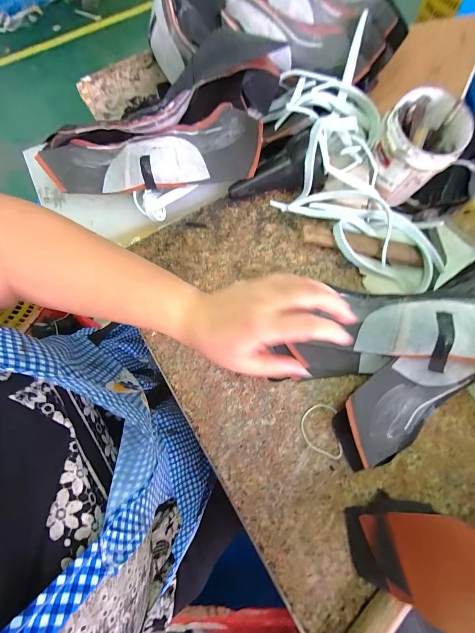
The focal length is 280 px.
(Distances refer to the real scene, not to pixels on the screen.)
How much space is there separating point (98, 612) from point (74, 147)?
0.516 metres

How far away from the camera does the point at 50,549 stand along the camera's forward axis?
15.3 cm

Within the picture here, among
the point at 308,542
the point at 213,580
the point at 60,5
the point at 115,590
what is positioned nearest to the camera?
the point at 115,590

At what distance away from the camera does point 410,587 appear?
22.8 cm

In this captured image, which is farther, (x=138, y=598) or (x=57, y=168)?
(x=57, y=168)

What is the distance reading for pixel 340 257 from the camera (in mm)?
377

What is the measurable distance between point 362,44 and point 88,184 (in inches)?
15.99

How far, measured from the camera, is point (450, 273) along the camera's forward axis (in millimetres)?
398

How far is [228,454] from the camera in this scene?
1.012 ft

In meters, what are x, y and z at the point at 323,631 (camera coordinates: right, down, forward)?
(0.084, 0.307, 0.259)

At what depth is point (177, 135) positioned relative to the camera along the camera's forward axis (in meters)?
0.385

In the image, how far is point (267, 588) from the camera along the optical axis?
50.6 cm

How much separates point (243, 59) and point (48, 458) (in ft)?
1.358

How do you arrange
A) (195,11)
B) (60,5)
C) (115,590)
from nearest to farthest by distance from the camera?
(115,590) → (195,11) → (60,5)

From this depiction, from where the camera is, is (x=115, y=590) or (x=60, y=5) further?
(x=60, y=5)

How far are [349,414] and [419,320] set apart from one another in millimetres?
123

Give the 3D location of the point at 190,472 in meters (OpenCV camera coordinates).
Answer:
(-0.062, 0.207, 0.358)

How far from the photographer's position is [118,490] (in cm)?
19.5

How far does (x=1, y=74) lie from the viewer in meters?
1.585

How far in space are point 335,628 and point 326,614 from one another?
0.012m

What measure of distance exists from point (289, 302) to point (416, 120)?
0.319 metres

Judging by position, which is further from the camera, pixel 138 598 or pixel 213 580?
pixel 213 580

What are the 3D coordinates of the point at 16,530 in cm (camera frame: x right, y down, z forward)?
(-12.2, 11.8, 14.8)
